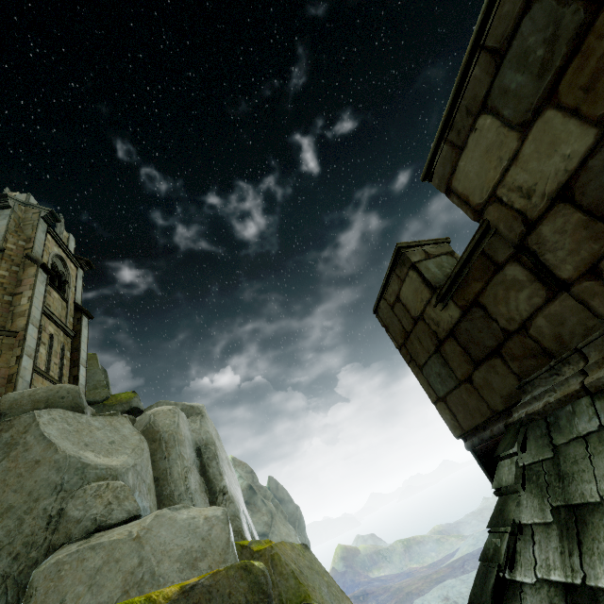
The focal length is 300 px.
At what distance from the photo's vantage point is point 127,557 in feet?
22.0

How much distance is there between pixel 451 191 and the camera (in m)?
2.60

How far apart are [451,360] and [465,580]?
199ft

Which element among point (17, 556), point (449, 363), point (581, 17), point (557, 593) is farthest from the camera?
point (17, 556)

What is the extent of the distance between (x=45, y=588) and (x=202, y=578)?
212 inches

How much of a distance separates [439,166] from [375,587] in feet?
243

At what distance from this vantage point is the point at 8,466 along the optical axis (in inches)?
321

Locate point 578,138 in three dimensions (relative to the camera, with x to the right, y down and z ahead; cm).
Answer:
(154, -91, 168)

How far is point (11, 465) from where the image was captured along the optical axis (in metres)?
8.18

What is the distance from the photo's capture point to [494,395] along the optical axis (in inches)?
109

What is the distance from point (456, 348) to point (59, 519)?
1000 cm

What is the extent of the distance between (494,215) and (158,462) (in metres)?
14.7

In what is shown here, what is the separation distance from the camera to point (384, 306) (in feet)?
13.8

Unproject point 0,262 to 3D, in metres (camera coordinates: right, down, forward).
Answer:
(-14.89, -1.93, 14.91)

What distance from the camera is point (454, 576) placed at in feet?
149

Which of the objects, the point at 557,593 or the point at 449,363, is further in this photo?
the point at 449,363

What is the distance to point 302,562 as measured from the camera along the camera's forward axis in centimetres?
1128

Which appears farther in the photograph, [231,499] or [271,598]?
[231,499]

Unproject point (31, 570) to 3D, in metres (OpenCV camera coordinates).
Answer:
(-6.13, 6.09, 6.85)

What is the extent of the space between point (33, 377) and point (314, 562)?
569 inches

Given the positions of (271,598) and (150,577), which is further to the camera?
(150,577)

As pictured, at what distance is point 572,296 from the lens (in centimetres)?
194

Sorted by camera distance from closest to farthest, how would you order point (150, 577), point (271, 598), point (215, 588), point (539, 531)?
point (539, 531) → point (215, 588) → point (271, 598) → point (150, 577)
